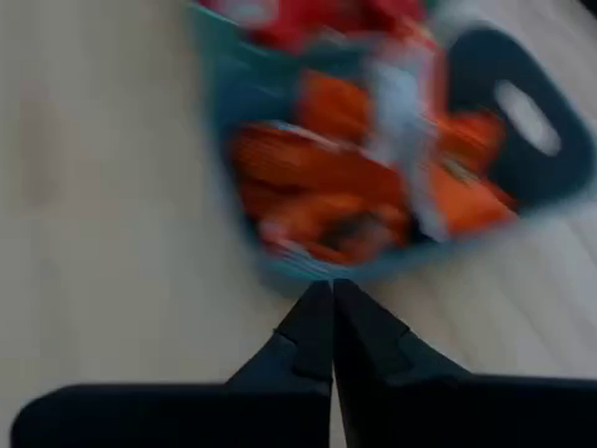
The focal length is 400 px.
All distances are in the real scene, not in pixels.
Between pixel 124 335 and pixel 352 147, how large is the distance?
12.4cm

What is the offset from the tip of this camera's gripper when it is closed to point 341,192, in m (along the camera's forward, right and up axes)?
(0.053, 0.011, 0.032)

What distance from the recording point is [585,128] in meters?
0.167

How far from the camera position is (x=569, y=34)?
295mm

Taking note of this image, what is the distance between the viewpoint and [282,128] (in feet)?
0.578

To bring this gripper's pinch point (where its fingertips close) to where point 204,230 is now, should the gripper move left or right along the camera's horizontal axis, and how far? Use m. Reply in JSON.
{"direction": "left", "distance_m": 0.052}

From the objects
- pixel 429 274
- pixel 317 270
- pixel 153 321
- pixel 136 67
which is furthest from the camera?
pixel 136 67

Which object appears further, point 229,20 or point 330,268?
point 229,20

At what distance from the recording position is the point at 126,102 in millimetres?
223

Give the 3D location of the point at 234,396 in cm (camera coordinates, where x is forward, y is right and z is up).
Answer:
(3.6, -0.6, -1.5)

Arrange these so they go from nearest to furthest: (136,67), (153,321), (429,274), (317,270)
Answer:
(317,270), (153,321), (429,274), (136,67)

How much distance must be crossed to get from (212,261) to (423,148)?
10.6cm

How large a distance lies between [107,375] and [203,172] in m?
0.105

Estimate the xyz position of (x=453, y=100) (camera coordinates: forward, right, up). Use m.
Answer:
(0.209, 0.079, 0.063)

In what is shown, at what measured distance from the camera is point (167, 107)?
0.738 feet

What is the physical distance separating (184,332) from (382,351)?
0.127m

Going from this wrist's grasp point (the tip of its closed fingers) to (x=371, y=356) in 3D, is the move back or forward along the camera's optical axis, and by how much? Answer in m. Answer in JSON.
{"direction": "back", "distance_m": 0.044}

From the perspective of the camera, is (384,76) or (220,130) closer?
(384,76)

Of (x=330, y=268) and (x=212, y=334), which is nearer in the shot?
(x=330, y=268)

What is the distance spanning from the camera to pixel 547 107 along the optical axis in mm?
179

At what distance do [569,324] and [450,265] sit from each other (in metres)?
0.061

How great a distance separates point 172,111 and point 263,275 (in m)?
0.108

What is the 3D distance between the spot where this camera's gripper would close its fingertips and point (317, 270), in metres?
0.040

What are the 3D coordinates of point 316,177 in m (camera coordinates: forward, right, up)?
(0.164, 0.007, 0.019)

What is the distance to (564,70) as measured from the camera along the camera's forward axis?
27.8 centimetres

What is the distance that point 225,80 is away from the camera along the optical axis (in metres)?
0.181

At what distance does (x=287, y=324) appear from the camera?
7.8 centimetres
